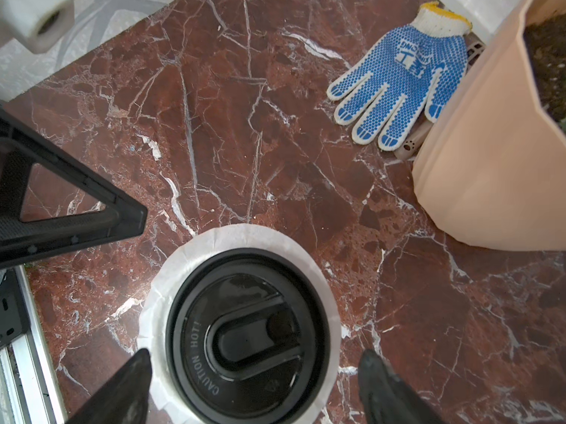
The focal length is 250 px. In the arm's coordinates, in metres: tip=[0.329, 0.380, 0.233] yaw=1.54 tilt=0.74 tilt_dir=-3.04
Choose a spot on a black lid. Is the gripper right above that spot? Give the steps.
Black lid: pixel (247, 333)
Going straight down, the gripper lands at: (261, 341)
Error right in the picture ≈ -0.007 m
Error up in the picture ≈ 0.004 m
Picture right, in the arm's axes = (cos(yaw), sin(yaw)) = (cos(1.54), sin(1.54)) = (0.031, 1.000)
Picture up, in the arm's axes = (-sin(yaw), cos(yaw)) = (-1.000, 0.031)
Move = error right * picture right + error up * picture up = -0.007 * (0.031, 1.000) + 0.004 * (-1.000, 0.031) = (-0.004, -0.007) m
Target = tip + move = (0.329, 0.380) + (-0.004, -0.007) = (0.325, 0.373) m
Length of the move = sqrt((-0.004)^2 + (-0.007)^2) = 0.008 m
Lined up (within 0.02 m)? 0.008 < 0.02, so yes
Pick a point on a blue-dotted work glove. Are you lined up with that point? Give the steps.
Blue-dotted work glove: pixel (410, 70)
Going straight down, the gripper lands at: (261, 341)
Error right in the picture ≈ 0.191 m
Error up in the picture ≈ 0.299 m
Picture right, in the arm's axes = (cos(yaw), sin(yaw)) = (cos(1.54), sin(1.54)) = (0.031, 1.000)
Picture up, in the arm's axes = (-sin(yaw), cos(yaw)) = (-1.000, 0.031)
Move = error right * picture right + error up * picture up = 0.191 * (0.031, 1.000) + 0.299 * (-1.000, 0.031) = (-0.293, 0.200) m
Target = tip + move = (0.329, 0.380) + (-0.293, 0.200) = (0.036, 0.580) m
Length of the move = sqrt((-0.293)^2 + 0.200^2) = 0.355 m
Lined up (within 0.02 m)? 0.355 >= 0.02, so no
